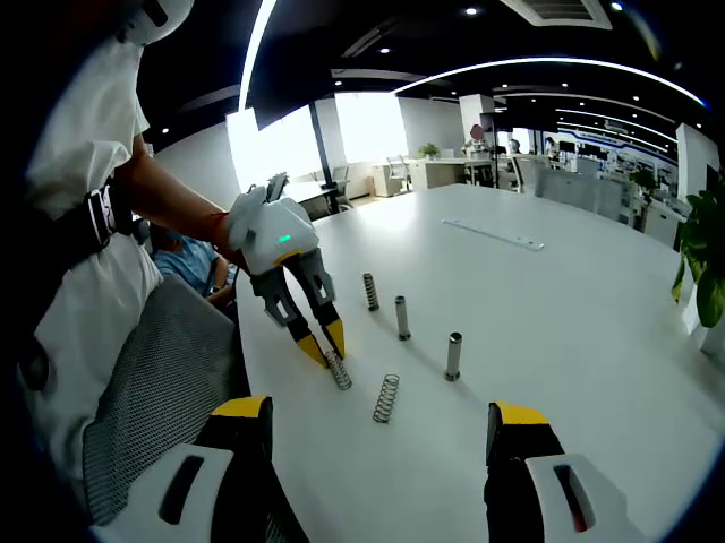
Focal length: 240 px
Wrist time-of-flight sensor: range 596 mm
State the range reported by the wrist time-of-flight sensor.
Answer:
596 mm
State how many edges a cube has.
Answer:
A cube has 12 edges.
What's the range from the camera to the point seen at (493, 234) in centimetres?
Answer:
52.6
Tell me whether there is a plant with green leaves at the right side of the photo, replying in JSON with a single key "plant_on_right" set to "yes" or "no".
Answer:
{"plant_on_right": "yes"}
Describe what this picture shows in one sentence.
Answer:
In an office, a person uses a hand-held gripper with yellow-tipped fingers on a small metal spring, with other springs and metal pins standing or lying on a white table.
